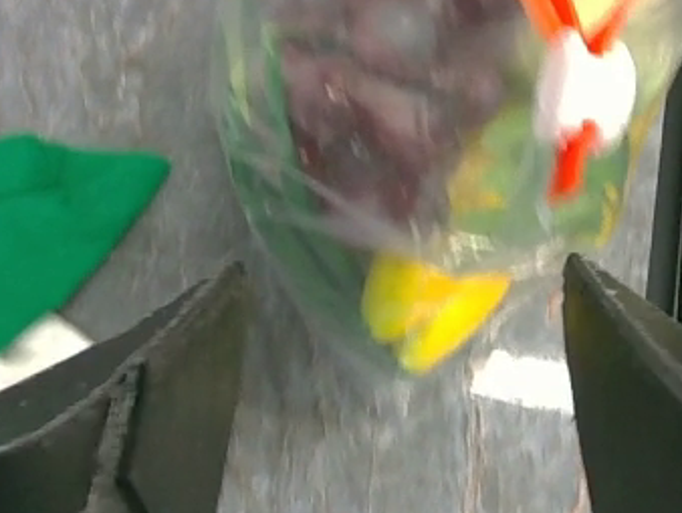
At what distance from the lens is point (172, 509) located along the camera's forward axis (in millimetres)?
108

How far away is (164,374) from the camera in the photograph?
0.102m

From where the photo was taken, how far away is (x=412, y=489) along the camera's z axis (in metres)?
0.312

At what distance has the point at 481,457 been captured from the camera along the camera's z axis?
0.316 metres

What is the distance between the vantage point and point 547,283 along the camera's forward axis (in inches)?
13.33

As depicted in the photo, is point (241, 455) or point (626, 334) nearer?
point (626, 334)

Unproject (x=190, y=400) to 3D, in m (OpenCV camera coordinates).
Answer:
(-0.021, 0.020, 0.114)

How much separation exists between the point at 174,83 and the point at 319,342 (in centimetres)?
13.8

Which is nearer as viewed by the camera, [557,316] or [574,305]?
[574,305]

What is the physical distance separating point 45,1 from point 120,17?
0.121 ft

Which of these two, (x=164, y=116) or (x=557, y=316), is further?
(x=164, y=116)

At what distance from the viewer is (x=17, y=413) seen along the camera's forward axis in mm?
84

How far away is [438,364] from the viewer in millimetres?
326

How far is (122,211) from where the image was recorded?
1.104ft

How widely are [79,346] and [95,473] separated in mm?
249

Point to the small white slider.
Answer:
(586, 89)

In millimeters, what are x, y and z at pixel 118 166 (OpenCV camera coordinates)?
(-95, -39, 347)

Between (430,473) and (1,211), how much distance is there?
0.195m
